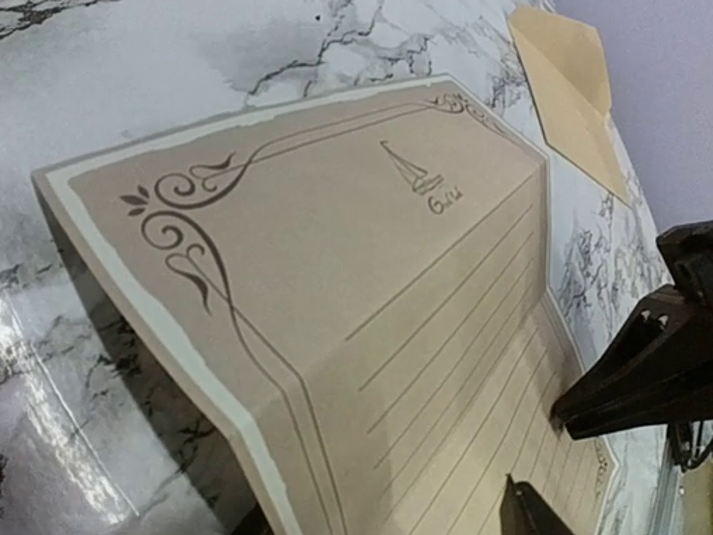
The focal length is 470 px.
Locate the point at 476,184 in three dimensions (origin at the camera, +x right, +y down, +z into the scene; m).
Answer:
(0.042, -0.029, 0.160)

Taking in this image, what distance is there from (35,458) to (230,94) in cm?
9.9

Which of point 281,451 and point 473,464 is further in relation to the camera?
point 473,464

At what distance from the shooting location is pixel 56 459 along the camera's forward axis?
7.0cm

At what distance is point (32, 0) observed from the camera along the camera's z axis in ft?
0.274

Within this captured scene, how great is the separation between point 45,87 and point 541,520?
0.132 m

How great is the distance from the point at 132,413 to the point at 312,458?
0.120 feet

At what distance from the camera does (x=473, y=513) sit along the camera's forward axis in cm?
14.1

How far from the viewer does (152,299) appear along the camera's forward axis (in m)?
0.078

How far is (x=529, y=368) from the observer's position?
0.190m

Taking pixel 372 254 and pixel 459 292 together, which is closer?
pixel 372 254

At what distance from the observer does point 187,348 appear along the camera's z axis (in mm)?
75

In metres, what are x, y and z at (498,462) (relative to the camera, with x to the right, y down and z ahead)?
(0.051, 0.071, 0.157)

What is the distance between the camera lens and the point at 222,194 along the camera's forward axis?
0.330 ft

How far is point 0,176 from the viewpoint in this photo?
7.5 centimetres

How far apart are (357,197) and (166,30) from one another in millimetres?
70

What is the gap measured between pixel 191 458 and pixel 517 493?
0.216ft

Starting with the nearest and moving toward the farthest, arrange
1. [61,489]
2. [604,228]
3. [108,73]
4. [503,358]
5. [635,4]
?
[61,489] → [108,73] → [503,358] → [604,228] → [635,4]

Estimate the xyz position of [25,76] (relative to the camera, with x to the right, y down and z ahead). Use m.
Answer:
(-0.073, -0.041, 0.081)

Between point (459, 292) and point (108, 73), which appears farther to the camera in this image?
point (459, 292)

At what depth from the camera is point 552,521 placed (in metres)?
0.071

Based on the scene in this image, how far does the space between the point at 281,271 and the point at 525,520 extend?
2.62 inches

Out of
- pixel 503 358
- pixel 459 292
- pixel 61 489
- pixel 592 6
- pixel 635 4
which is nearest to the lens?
pixel 61 489
